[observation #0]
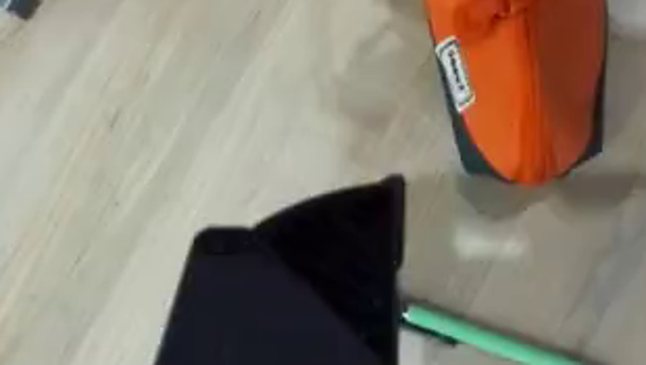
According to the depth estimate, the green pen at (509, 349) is 40.5 cm from the camera.
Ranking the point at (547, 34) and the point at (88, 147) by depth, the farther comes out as the point at (88, 147).
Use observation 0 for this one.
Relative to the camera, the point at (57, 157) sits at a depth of 47.9 cm.
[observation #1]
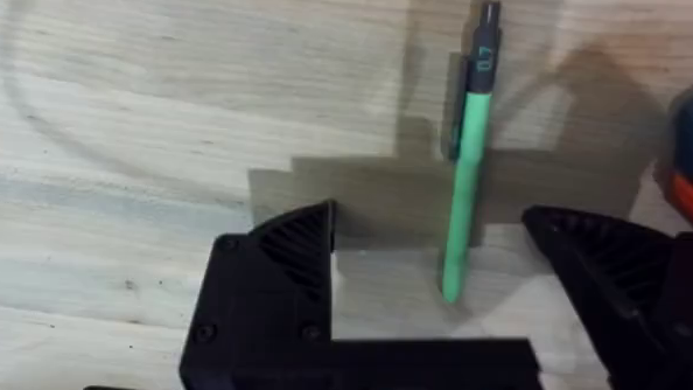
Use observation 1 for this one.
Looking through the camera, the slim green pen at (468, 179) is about 19.7 cm away.
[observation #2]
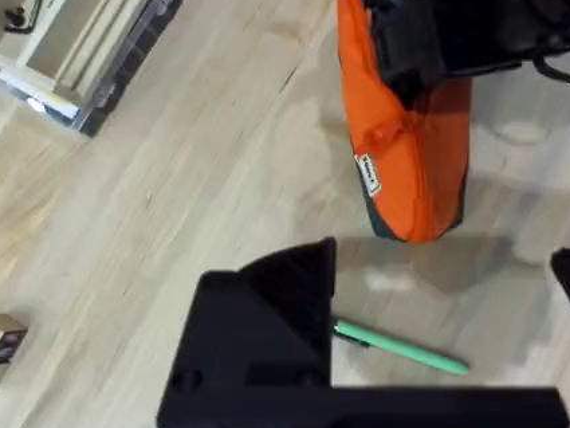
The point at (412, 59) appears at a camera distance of 30.7 cm.
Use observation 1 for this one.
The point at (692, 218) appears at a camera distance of 19.3 cm.
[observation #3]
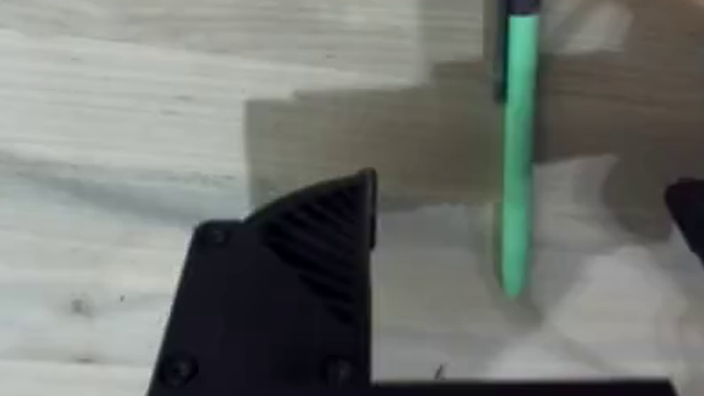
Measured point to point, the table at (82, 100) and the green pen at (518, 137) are 15.6 cm apart.
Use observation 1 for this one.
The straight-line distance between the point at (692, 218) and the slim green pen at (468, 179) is 9.9 cm.
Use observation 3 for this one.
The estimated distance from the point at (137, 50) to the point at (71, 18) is 2.3 cm.
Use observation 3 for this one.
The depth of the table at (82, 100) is 22.9 cm.
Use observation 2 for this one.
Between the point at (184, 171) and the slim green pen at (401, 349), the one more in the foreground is the slim green pen at (401, 349).
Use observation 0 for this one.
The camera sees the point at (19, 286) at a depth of 47.4 cm.
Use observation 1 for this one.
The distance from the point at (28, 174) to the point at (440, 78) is 19.9 cm.
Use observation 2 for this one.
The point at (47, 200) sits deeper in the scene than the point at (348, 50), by 13.2 cm.
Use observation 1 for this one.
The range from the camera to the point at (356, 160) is 20.0 cm.
